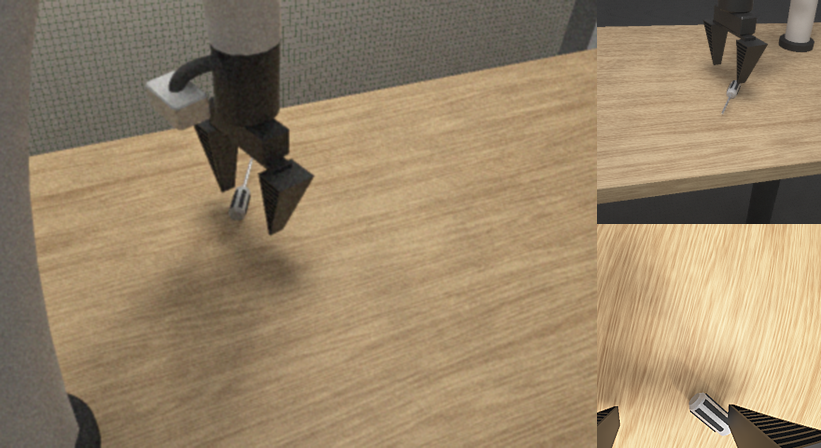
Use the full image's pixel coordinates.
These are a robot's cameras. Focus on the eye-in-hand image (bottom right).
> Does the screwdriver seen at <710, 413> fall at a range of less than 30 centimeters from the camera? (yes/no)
yes
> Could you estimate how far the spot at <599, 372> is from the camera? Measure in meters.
The depth is 0.158 meters.
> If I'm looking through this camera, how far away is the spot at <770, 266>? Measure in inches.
Approximately 7.1 inches.
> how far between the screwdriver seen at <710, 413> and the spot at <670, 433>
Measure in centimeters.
Best guess: 4.8 centimeters.
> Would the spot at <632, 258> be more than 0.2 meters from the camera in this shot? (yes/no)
no
